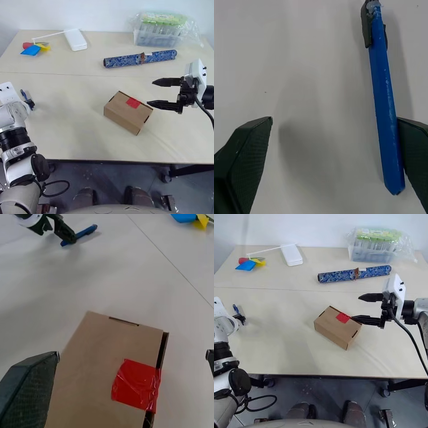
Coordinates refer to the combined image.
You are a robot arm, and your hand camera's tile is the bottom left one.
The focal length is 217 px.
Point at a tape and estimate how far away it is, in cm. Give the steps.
Pixel: (136, 385)
Opposite edges: (115, 378), (158, 391)
Apparent size = sqrt((158 - 115)**2 + (391 - 378)**2) = 45 px
Physical size ~ 3.9 cm
Depth = focal length * physical size / apparent size = 217 * 3.9 / 45 = 18.8 cm
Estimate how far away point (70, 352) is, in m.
0.205
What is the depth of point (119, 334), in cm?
22.4
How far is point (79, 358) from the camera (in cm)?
20.1
